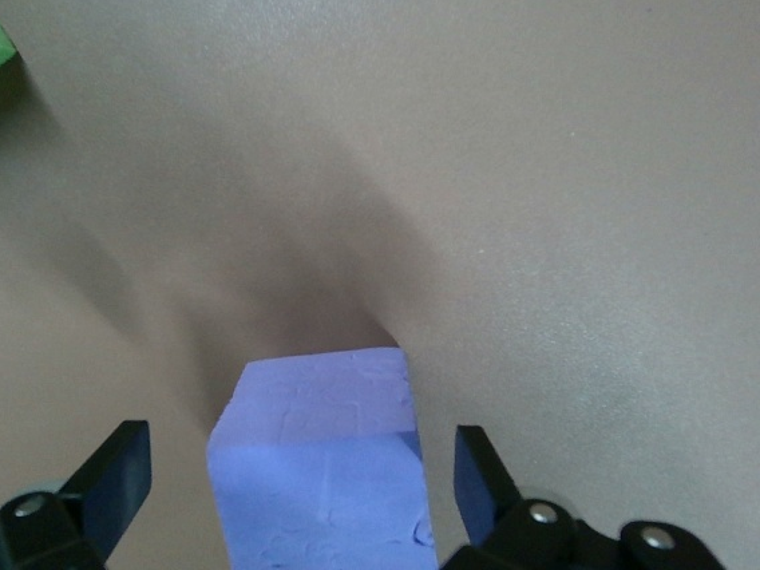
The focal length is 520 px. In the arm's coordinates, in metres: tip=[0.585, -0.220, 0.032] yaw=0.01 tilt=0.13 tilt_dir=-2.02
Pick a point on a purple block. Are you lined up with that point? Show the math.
Purple block: at (320, 464)
Where the gripper would land: (303, 450)
Gap right in the image ≈ 0.007 m
Gap up in the image ≈ 0.011 m, ignoring height (the point only appears below the landing spot because of the viewpoint)
Image right, in the arm's axes = (cos(yaw), sin(yaw)) = (cos(0.01), sin(0.01)) = (1.000, 0.010)
Image up, in the arm's axes = (-sin(yaw), cos(yaw)) = (-0.010, 1.000)
Move = gap right × image right + gap up × image up = 0.007 × (1.000, 0.010) + 0.011 × (-0.010, 1.000) = (0.007, 0.011) m
New position = tip + move = (0.585, -0.220) + (0.007, 0.011) = (0.592, -0.209) m
Length of the move = √(0.007² + 0.011²) = 0.013 m
Lined up (within 0.02 m)? 0.013 < 0.02, so yes
